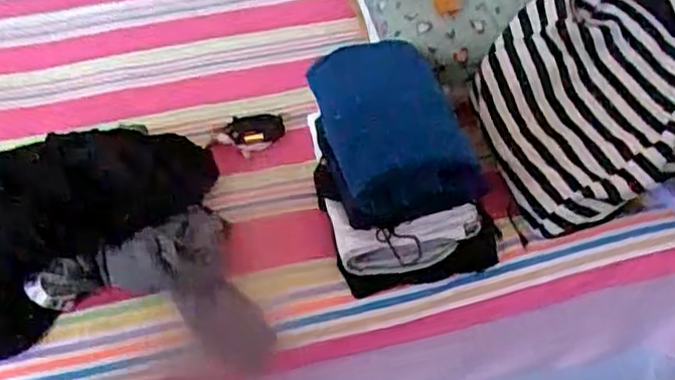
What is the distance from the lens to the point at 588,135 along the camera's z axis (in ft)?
2.92

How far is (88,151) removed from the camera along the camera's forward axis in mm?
1024

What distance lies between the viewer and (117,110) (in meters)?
1.28

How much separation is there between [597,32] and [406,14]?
1.034 ft

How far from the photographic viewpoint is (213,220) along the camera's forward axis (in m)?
1.03

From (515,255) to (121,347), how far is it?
0.51m

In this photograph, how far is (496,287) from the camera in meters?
0.89

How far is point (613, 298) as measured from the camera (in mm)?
910

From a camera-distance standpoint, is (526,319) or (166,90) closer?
(526,319)

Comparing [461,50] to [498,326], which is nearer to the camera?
[498,326]

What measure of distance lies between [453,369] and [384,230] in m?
0.26

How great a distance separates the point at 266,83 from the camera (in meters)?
1.31

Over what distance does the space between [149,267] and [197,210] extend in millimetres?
138

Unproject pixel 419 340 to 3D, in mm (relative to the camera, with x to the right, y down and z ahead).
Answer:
(107, 195, 916)

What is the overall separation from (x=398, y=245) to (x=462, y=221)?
0.09 m

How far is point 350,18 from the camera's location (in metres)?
1.35

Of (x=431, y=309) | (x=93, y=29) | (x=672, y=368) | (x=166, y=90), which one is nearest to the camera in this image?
(x=431, y=309)

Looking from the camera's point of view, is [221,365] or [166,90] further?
[166,90]

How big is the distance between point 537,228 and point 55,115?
2.888 ft

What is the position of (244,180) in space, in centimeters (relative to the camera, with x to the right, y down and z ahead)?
(-13.2, -1.3, 105.9)

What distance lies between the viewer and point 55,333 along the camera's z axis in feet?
2.97

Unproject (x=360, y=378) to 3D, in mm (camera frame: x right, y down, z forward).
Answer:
(32, 258, 971)

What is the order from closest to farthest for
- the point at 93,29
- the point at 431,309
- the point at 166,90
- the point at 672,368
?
the point at 431,309 → the point at 672,368 → the point at 166,90 → the point at 93,29
